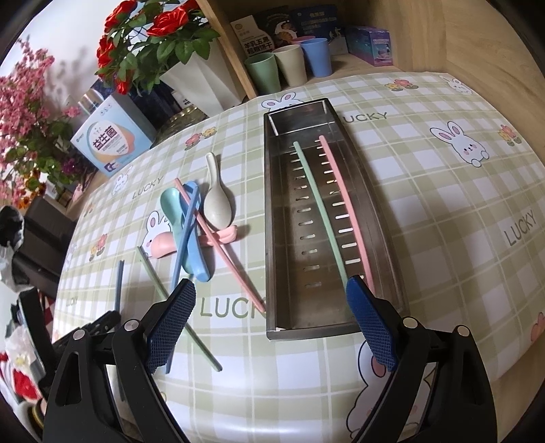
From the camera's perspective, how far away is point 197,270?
0.210m

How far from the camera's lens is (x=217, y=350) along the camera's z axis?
171 mm

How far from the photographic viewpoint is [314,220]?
20.8 cm

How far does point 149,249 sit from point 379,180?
0.318 m

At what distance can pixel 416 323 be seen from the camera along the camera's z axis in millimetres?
64

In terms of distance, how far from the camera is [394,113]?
252 millimetres

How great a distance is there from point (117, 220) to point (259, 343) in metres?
0.389

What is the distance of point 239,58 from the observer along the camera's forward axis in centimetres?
33.2

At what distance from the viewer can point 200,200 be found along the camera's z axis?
25.6 cm

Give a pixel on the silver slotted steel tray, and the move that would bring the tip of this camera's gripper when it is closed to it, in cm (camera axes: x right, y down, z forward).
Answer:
(273, 211), offset (0.2, -4.9, 5.4)

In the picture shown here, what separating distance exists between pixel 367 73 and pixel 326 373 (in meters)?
0.604

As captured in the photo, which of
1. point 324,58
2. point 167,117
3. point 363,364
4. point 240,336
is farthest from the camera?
point 167,117

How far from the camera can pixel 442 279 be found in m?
0.133

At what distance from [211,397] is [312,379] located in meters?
0.099

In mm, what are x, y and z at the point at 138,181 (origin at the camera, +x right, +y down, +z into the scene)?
(-298, -102, 409)

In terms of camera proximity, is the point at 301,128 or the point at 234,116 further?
the point at 234,116

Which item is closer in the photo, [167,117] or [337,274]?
[337,274]

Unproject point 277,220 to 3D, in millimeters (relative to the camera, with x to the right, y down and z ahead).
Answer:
(8, -5, 191)
